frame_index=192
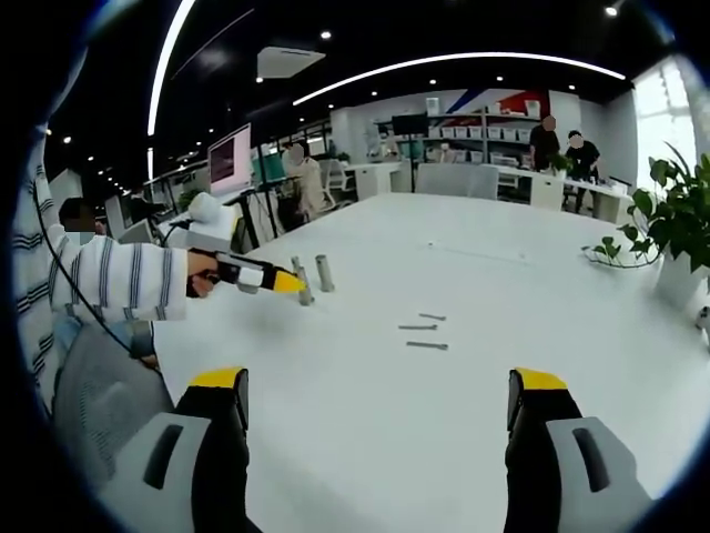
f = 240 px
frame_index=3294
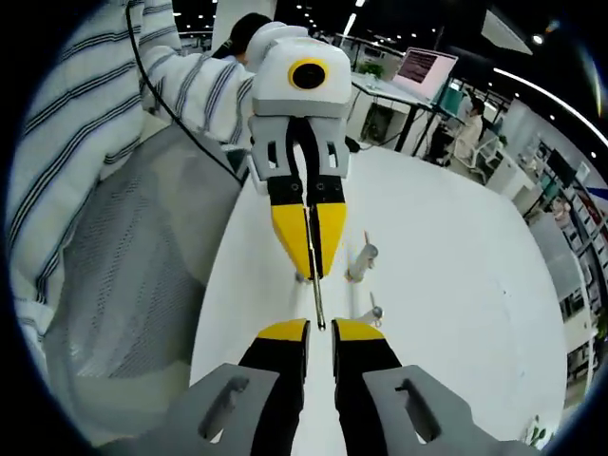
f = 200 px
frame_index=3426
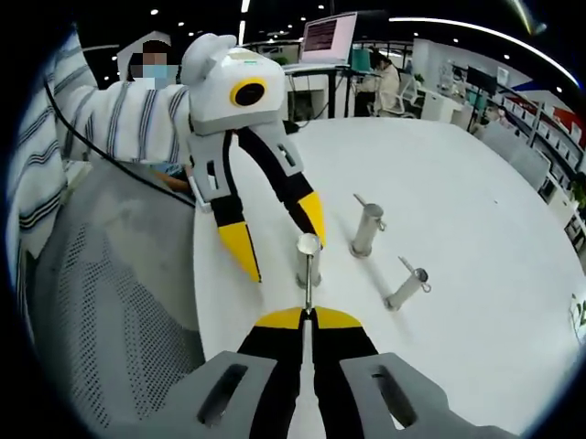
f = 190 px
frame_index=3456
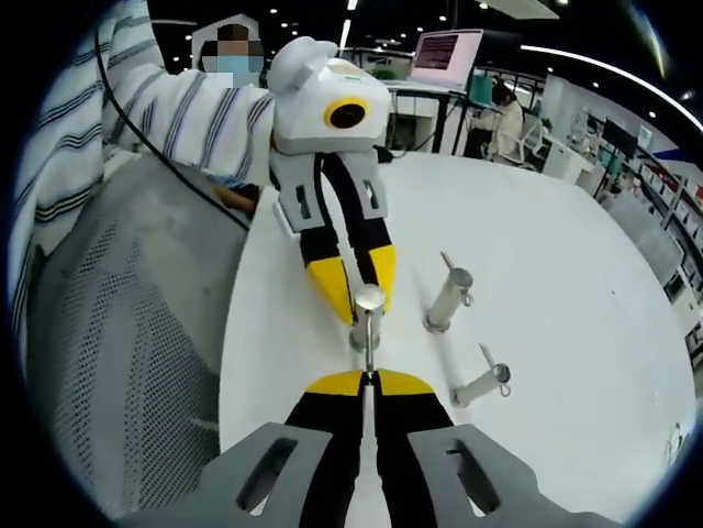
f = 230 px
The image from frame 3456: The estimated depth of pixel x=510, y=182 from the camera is 0.47 m.
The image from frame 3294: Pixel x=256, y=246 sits 0.28 m from the camera.
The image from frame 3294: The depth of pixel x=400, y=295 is 0.26 m.
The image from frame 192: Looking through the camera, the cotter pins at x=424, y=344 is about 0.28 m away.
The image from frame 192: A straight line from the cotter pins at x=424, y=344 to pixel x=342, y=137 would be 5.87 m long.
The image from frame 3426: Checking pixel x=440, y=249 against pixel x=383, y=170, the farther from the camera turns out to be pixel x=383, y=170.
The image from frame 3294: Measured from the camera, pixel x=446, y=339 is 0.22 m away.
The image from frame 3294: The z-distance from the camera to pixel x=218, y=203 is 0.29 m.
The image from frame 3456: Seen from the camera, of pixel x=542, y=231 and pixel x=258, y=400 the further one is pixel x=542, y=231.
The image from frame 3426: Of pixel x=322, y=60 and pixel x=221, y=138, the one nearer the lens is pixel x=221, y=138.
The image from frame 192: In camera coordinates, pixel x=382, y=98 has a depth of 4.72 m.
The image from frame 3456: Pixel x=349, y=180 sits 0.17 m from the camera.
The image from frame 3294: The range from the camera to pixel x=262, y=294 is 0.23 m.
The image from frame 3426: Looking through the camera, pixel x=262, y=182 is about 0.31 m away.
